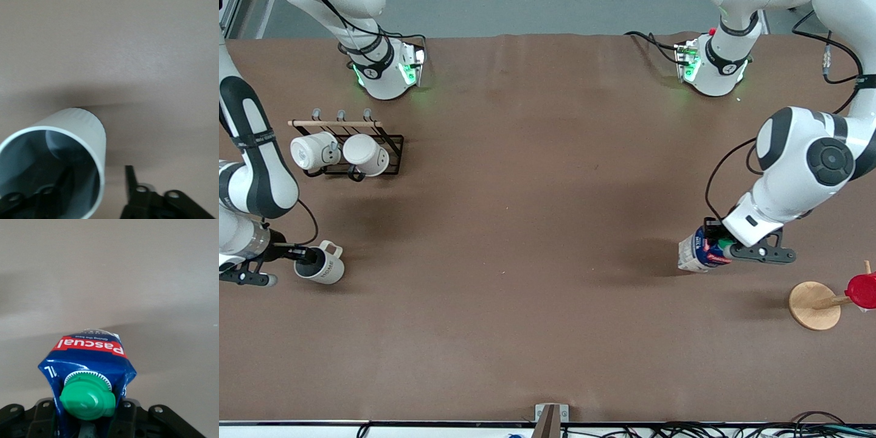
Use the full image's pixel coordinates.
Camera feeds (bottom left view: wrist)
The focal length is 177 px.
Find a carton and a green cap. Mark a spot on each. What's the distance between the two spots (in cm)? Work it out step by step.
Carton: pixel (86, 365), depth ≈ 11.3 cm
Green cap: pixel (88, 396), depth ≈ 10.6 cm
Gap in the image plane ≈ 1.8 cm
Depth gap = 11.3 - 10.6 = 0.7 cm
Distance = sqrt(gap in the image plane^2 + depth gap^2) = sqrt(1.8^2 + 0.7^2) = 1.9 cm
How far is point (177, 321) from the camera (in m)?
0.351
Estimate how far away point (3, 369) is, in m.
0.340
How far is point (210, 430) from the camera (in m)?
0.383
